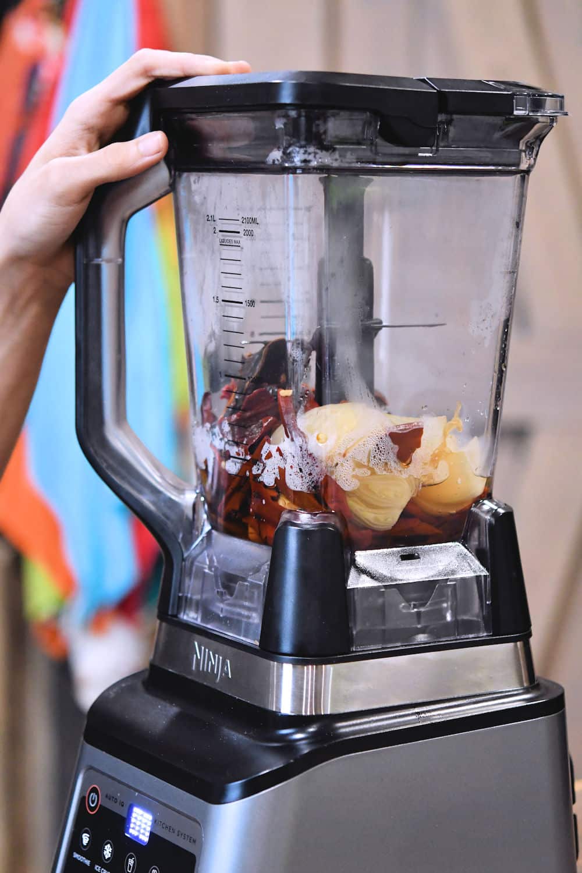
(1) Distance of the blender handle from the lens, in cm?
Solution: The blender handle sits about 71.5 centimeters away.
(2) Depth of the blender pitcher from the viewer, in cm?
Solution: I'd estimate 67.9 centimeters.
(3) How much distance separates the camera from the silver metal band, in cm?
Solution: Somewhere near 65.4 centimeters.
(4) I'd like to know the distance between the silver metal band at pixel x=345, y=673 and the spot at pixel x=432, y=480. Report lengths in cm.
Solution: That's roughly 9.8 centimeters.
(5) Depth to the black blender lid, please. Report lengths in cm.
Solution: About 62.2 centimeters from the camera.
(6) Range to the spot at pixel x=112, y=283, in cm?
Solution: Maybe 71.0 centimeters.
